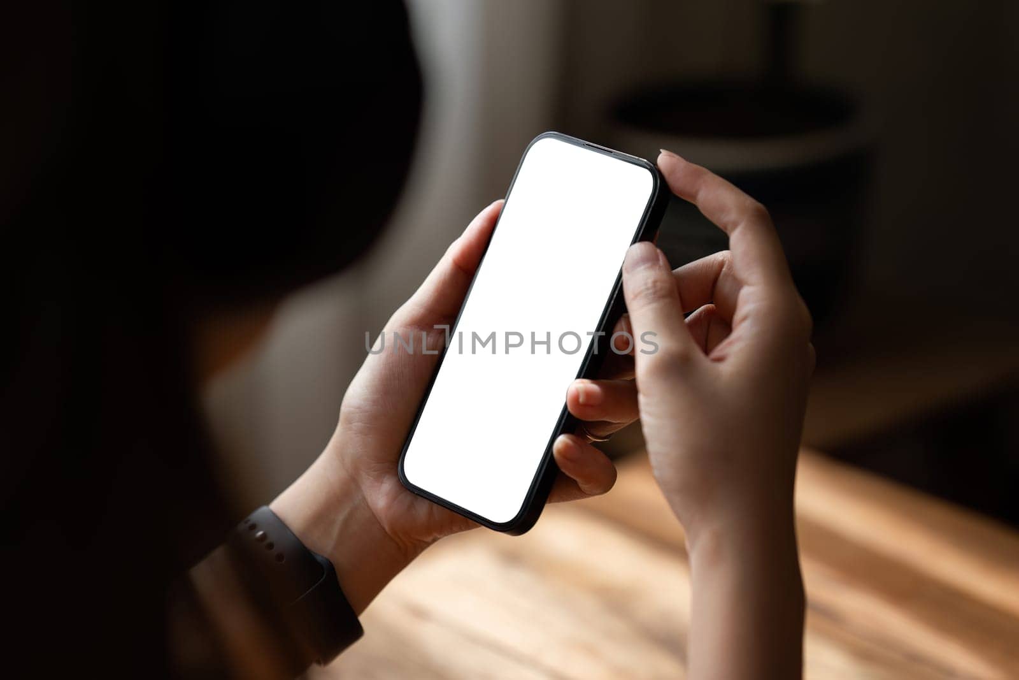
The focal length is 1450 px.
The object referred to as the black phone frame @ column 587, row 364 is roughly 0.14 meters long.
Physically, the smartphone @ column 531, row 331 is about 0.14 meters in length.
